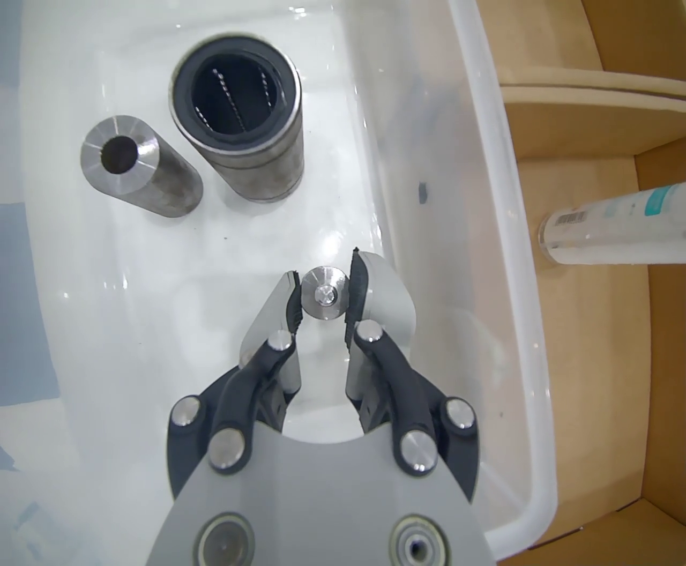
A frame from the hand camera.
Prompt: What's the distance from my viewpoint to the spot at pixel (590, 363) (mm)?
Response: 193 millimetres.

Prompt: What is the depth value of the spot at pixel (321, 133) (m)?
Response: 0.171 metres.

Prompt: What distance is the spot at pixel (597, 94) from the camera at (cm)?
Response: 12.0 centimetres.

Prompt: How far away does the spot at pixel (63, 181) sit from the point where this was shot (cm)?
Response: 14.5 centimetres.

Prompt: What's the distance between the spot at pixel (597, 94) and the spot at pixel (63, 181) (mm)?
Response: 310 millimetres.

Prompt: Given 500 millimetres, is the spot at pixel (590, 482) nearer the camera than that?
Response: Yes.

